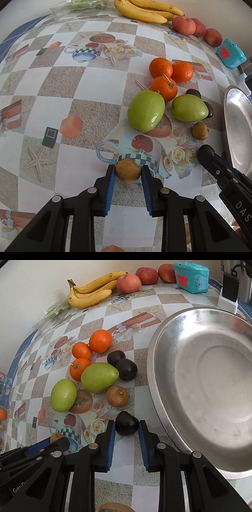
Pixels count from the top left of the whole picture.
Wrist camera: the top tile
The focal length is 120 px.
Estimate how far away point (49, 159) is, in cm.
12.1
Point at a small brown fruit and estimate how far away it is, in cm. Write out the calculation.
Location: (128, 170)
Edge pixels: (118, 161), (137, 179)
Span in the image = √((137 - 118)² + (179 - 161)²) = 26 px
True span ≈ 2.6 cm
Depth = focal length · true span / span in the image = 120 · 2.6 / 26 = 12.0 cm
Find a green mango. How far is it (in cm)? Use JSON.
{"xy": [145, 110], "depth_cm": 11.5}
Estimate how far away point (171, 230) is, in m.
0.042
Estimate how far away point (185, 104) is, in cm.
12.8
